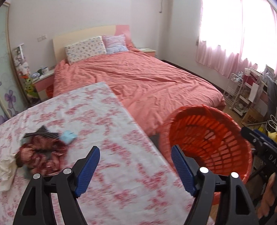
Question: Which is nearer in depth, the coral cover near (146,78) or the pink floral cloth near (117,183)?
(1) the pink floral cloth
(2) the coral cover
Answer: 1

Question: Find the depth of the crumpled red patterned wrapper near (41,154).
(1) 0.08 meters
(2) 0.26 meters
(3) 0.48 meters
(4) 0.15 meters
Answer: 4

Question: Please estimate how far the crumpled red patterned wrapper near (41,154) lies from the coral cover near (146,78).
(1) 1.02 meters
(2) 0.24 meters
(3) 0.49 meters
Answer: 1

